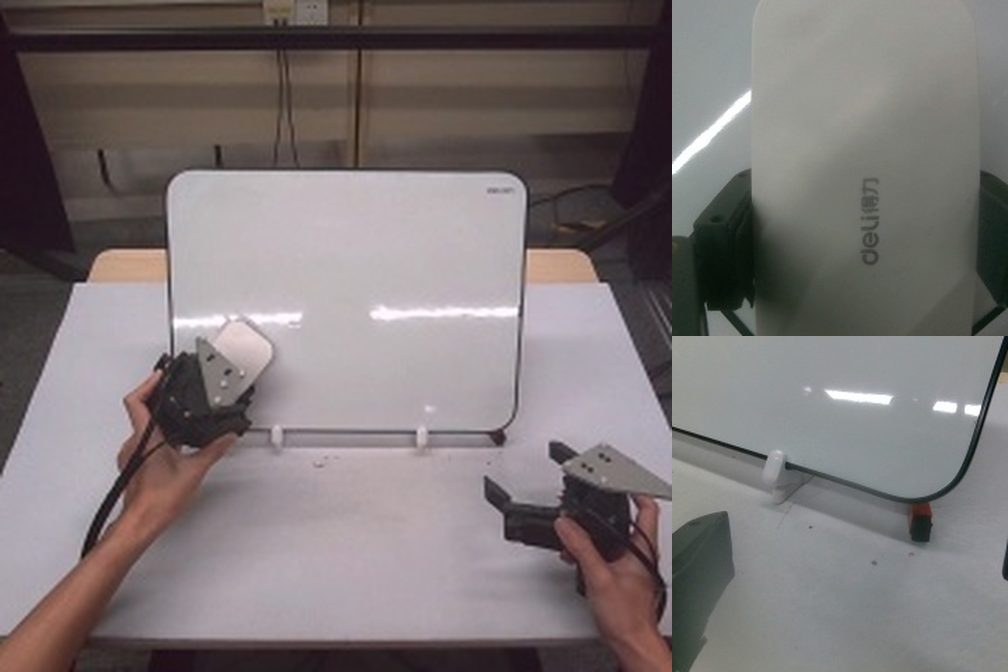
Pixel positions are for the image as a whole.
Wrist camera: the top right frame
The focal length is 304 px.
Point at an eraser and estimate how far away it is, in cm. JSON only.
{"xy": [864, 161], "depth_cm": 7.9}
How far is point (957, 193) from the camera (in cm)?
8.0
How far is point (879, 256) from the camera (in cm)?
7.9
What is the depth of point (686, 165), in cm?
10.1
